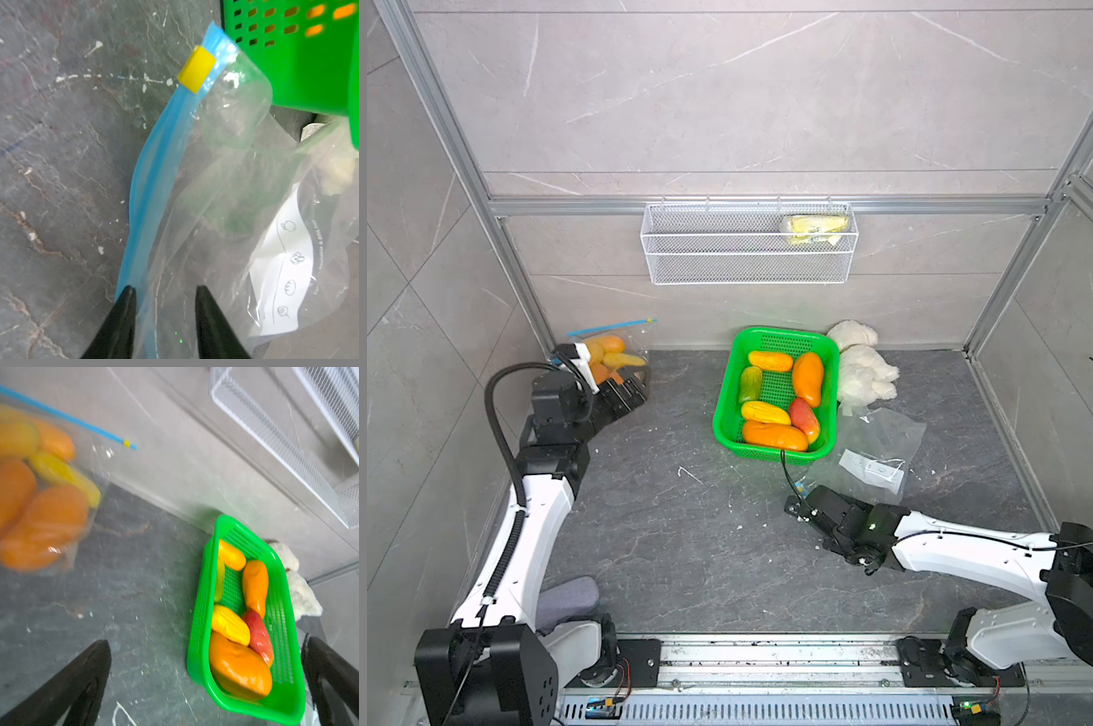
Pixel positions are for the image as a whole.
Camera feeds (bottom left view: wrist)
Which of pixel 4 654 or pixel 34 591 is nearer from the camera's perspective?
pixel 4 654

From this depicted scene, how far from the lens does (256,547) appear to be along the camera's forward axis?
54.9 cm

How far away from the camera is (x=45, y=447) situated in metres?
0.352

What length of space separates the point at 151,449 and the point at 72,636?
351 millimetres

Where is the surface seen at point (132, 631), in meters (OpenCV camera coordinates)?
(-0.075, 0.133, 0.355)

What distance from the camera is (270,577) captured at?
0.559 metres

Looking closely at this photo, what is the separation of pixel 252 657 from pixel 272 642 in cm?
11.1

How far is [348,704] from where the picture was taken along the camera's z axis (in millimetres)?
63

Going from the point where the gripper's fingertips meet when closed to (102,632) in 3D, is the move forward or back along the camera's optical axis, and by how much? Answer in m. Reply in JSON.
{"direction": "forward", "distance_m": 0.236}

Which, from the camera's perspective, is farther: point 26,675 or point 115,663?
point 115,663

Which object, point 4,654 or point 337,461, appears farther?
point 337,461

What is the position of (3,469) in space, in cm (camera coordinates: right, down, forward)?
(-22.5, -9.5, 29.1)

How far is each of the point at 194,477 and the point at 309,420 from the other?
0.265m

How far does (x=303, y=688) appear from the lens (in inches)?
14.79

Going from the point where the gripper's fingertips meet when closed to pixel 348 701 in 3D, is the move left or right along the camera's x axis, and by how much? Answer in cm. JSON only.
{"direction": "right", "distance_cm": 4.4}

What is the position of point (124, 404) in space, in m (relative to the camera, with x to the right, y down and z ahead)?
(-0.097, -0.244, 0.376)

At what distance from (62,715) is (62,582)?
28.9 centimetres

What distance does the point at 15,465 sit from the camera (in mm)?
305

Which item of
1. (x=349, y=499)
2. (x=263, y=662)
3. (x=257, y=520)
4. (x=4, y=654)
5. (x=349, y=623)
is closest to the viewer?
(x=4, y=654)

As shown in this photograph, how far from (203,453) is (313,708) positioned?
0.663m

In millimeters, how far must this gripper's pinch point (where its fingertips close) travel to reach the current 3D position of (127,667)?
280

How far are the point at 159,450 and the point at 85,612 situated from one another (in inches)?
12.76

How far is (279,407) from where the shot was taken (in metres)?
0.349

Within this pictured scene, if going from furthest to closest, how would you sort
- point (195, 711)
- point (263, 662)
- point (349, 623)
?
point (349, 623) > point (263, 662) > point (195, 711)

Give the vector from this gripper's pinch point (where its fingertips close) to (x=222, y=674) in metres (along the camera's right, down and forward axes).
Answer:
(0.066, 0.168, 0.265)

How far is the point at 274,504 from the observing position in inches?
21.15

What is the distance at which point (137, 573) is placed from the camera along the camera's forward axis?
40.7 cm
